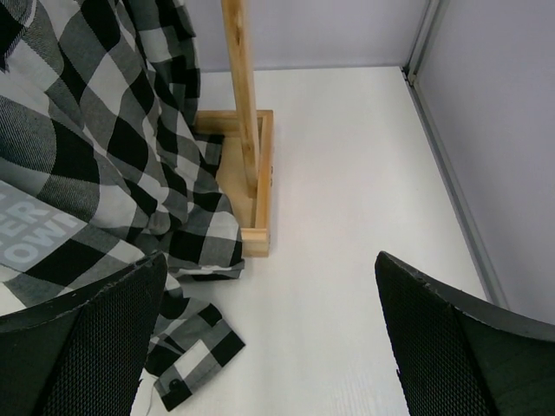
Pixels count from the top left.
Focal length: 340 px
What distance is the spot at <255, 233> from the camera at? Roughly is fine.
Roughly 42 cm.
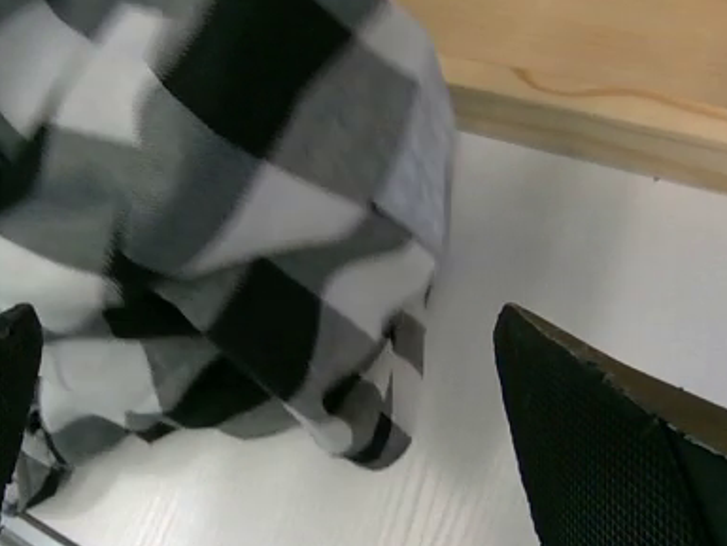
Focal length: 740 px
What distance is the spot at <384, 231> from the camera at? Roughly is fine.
Roughly 23 cm.
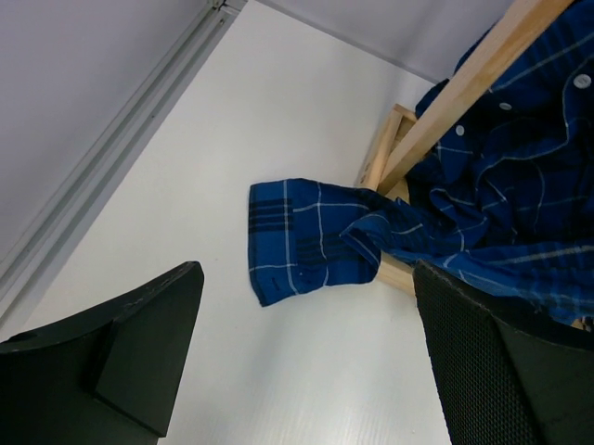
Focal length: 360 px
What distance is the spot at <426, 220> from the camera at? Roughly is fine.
Roughly 45 cm.
